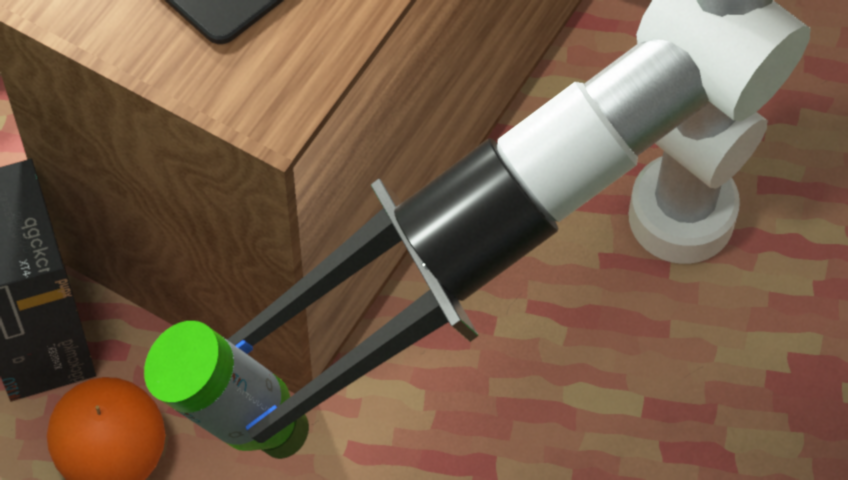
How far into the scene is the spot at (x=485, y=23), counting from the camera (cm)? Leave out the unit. 161
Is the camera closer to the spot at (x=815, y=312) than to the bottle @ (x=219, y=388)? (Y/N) N
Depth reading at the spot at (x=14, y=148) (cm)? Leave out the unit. 156
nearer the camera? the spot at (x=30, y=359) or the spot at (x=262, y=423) spot at (x=262, y=423)
